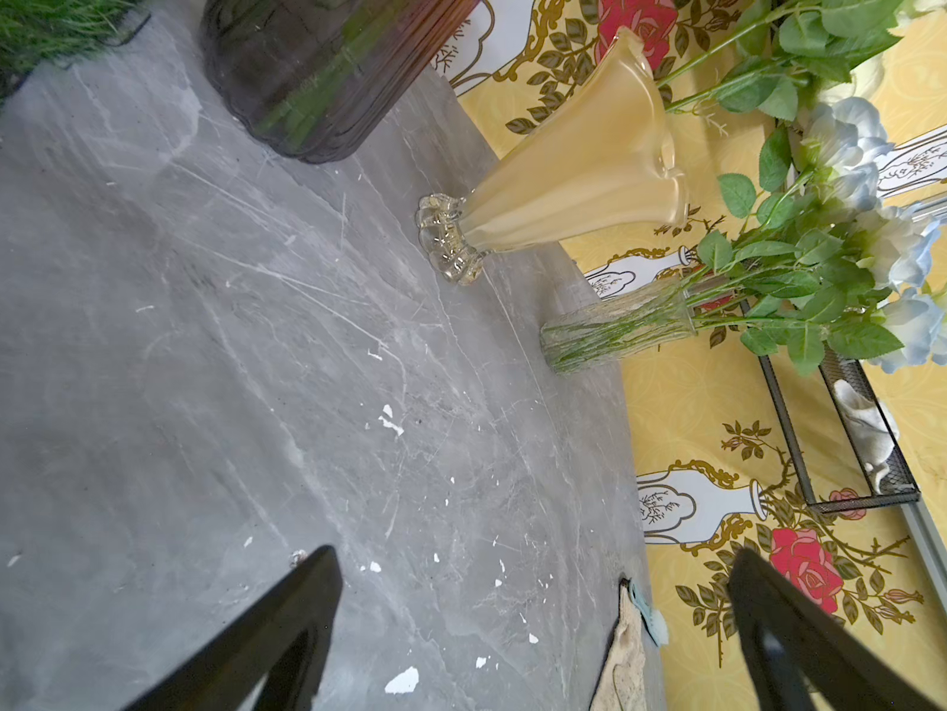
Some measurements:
The remaining forward travel before the fingers are even with the cream vase at pixel (573, 166) is 26.5 cm.
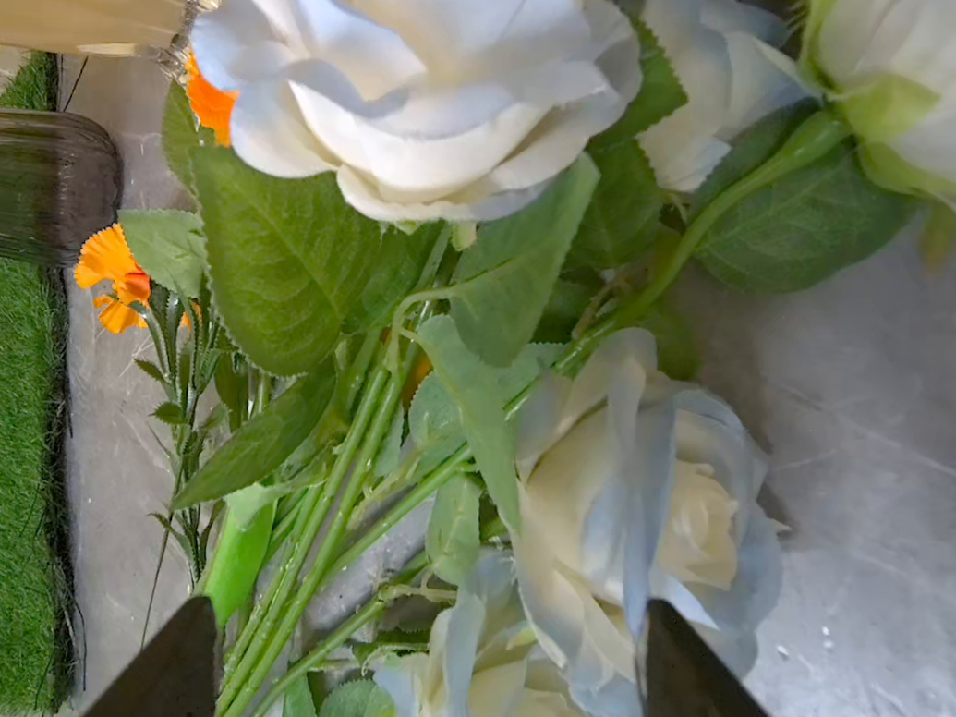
The remaining forward travel before the fingers are even with the pale-blue roses at pixel (634, 486) is 4.0 cm.
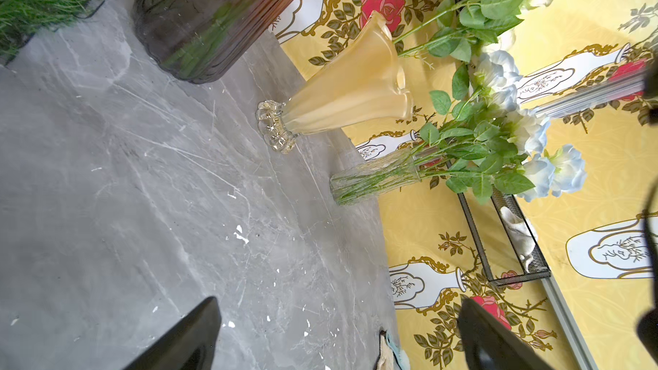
The remaining forward travel before the fingers are even with the cream ruffled vase is 27.4 cm.
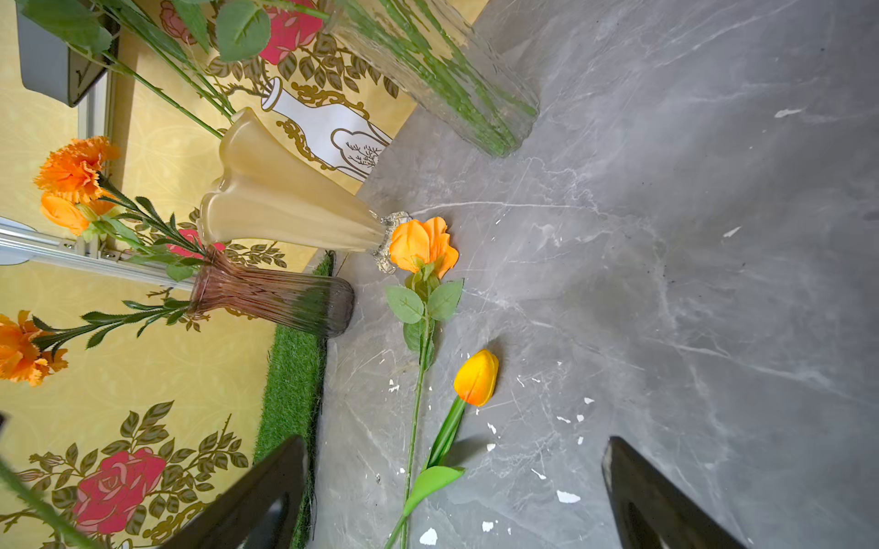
The remaining forward travel before the fingers are even with the tulip at pixel (477, 377) is 13.1 cm.
